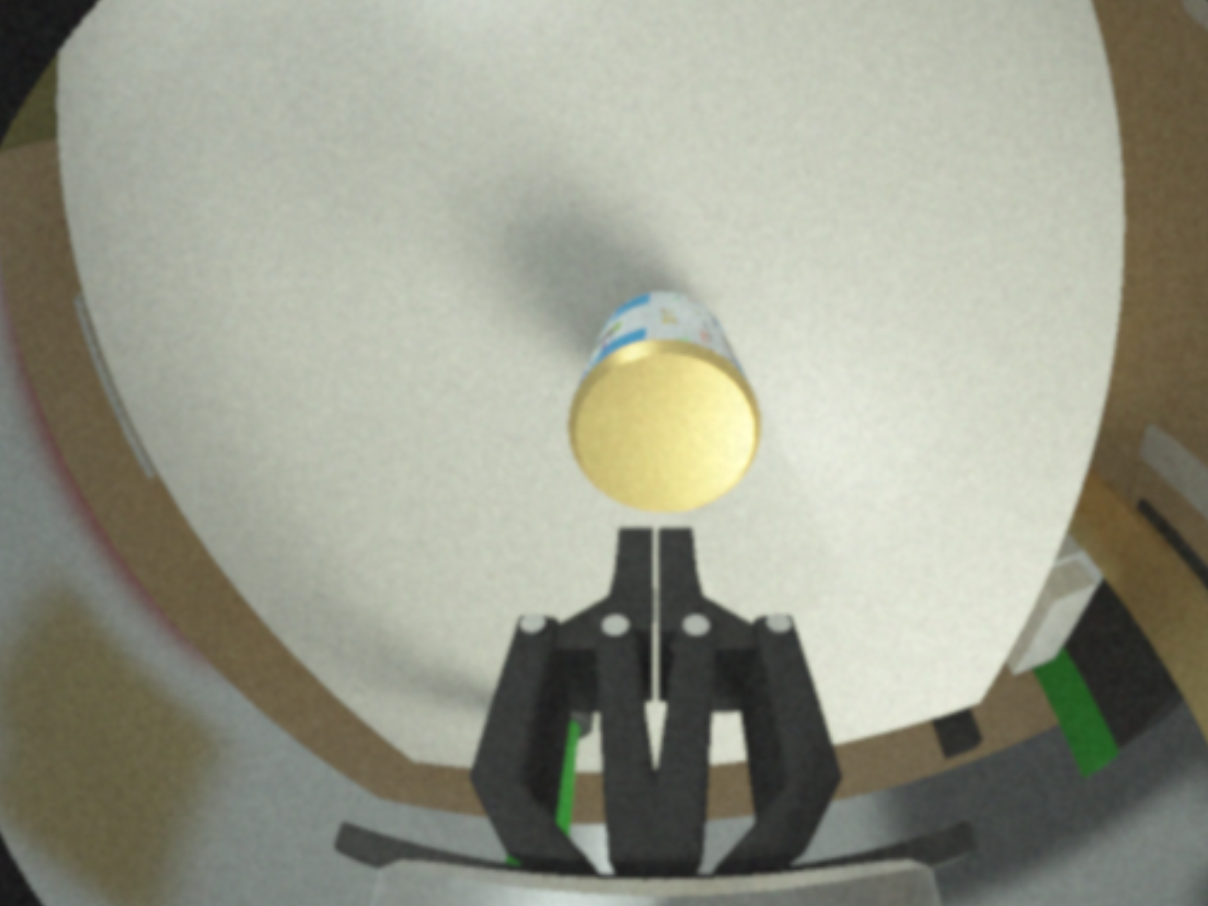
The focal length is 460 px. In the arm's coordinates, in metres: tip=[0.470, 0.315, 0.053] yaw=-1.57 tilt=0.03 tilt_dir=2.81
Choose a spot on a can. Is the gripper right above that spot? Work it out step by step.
Can: pixel (664, 408)
Where the gripper would land: (657, 439)
Error right in the picture ~ 0.003 m
Error up in the picture ~ 0.012 m
Picture right, in the arm's axes = (cos(yaw), sin(yaw)) = (cos(-1.57), sin(-1.57)) = (0.001, -1.000)
Picture up, in the arm's axes = (-sin(yaw), cos(yaw)) = (1.000, 0.001)
Move = error right * picture right + error up * picture up = 0.003 * (0.001, -1.000) + 0.012 * (1.000, 0.001) = (0.012, -0.003) m
New position = tip + move = (0.470, 0.315) + (0.012, -0.003) = (0.482, 0.312) m
Distance to move = sqrt(0.012**2 + (-0.003)**2) = 0.012 m
Lined up (within 0.02 m)? 0.012 < 0.02, so yes
